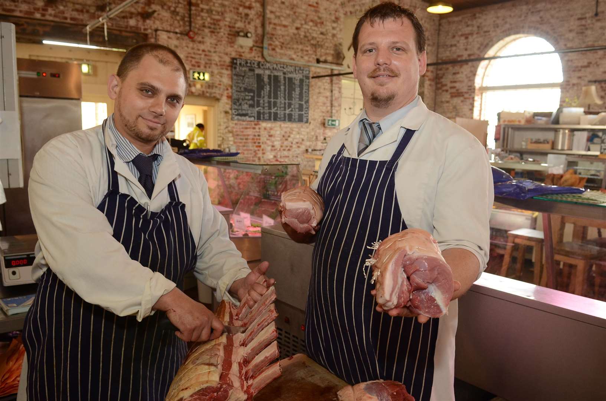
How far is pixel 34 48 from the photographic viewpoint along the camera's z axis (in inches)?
330

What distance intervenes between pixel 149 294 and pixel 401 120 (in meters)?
1.06

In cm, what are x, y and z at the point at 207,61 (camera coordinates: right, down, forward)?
(-201, -293, 981)

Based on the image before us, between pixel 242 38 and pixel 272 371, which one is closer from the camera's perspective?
pixel 272 371

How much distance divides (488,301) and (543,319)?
22cm

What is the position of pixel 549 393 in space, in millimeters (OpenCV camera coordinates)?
(939, 735, 1773)

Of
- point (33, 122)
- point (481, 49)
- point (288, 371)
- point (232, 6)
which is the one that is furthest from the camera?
point (481, 49)

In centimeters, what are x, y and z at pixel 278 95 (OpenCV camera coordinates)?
(-59, -247, 1097)

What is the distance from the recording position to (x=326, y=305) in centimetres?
178

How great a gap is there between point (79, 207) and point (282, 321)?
4.76 ft

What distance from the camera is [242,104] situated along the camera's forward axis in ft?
34.0

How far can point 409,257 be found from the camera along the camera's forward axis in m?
1.05

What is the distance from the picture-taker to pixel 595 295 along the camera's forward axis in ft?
9.30

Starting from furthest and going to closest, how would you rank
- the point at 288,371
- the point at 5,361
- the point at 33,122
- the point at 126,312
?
the point at 33,122
the point at 5,361
the point at 288,371
the point at 126,312

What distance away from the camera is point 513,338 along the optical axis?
73.7 inches

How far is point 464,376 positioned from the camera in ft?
6.68

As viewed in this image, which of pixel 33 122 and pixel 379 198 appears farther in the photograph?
pixel 33 122

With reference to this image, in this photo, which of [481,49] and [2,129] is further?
[481,49]

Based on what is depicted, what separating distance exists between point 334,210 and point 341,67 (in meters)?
10.9

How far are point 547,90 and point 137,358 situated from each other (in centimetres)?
1292

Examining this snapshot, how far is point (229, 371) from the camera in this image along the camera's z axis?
1363mm

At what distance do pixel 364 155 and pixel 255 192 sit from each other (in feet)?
8.29

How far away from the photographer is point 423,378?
1.60 metres
